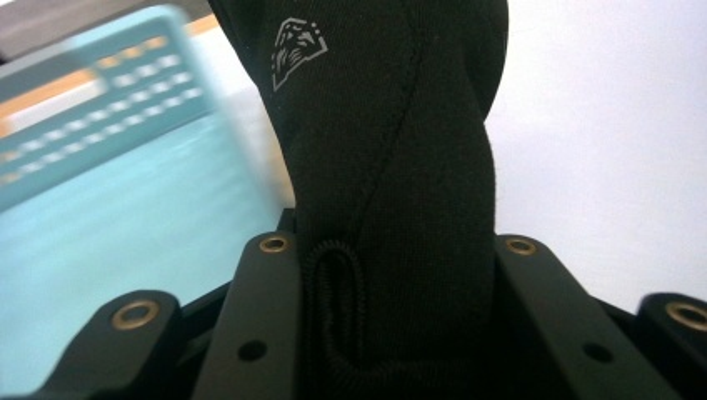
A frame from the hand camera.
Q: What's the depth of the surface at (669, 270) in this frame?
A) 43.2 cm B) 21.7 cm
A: B
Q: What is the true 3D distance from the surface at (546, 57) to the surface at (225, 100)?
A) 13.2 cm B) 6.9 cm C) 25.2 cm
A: C
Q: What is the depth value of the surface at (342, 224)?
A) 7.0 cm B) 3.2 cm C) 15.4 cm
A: A
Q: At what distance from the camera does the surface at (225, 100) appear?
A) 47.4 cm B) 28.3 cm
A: B
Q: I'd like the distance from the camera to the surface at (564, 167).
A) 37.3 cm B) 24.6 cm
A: B
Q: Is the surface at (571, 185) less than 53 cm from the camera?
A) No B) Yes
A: B
